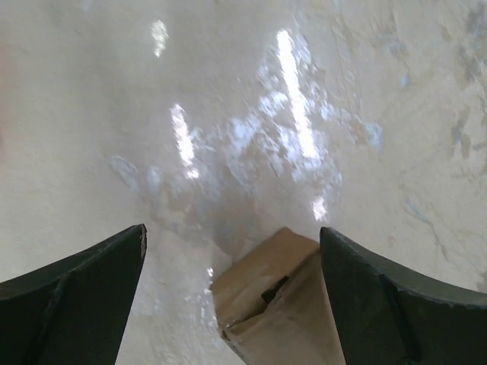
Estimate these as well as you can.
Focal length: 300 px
Is the box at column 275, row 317 leftwards compared to the claw? Write 1 for yes and 0 for no.

0

